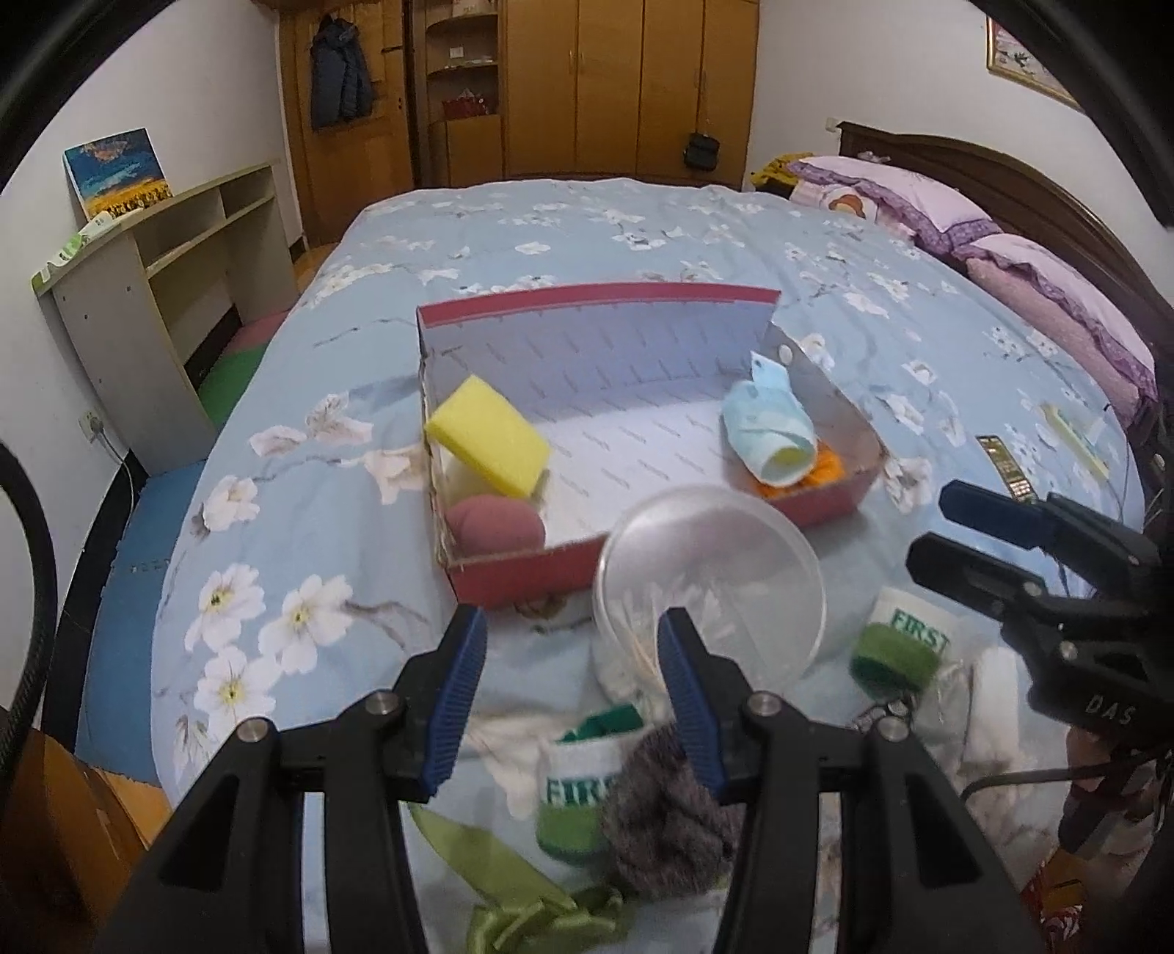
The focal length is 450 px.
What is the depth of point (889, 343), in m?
0.47
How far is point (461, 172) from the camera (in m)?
2.18
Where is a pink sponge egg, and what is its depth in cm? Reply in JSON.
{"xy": [486, 525], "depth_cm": 21.8}
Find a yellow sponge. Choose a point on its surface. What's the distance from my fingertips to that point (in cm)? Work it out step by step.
Where the fingertips would meet: at (567, 618), depth ≈ 13.1 cm
Yellow sponge: at (478, 425), depth ≈ 23.7 cm
Ahead = object depth - fingertip depth = 23.7 - 13.1 = 10.6 cm
Right of the fingertips ≈ -4.8 cm
Down from the fingertips ≈ -7.5 cm
Distance = sqrt(ahead^2 + right^2 + down^2) = sqrt(10.6^2 + (-4.8)^2 + (-7.5)^2) = 13.8 cm
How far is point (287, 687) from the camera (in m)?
0.19
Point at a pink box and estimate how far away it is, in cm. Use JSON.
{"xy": [625, 372], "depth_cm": 34.4}
